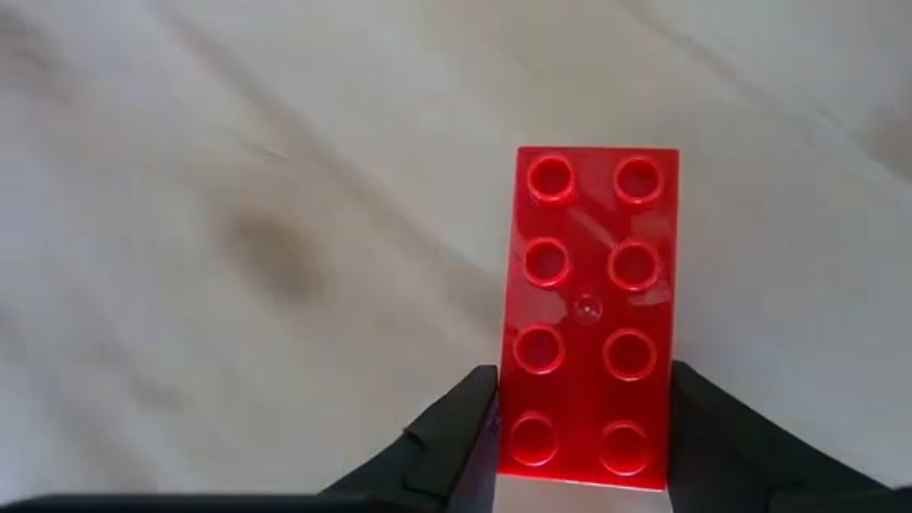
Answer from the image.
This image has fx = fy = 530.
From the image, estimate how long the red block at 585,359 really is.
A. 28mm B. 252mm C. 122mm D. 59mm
D
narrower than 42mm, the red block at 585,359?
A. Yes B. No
A
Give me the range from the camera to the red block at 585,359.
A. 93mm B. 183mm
A
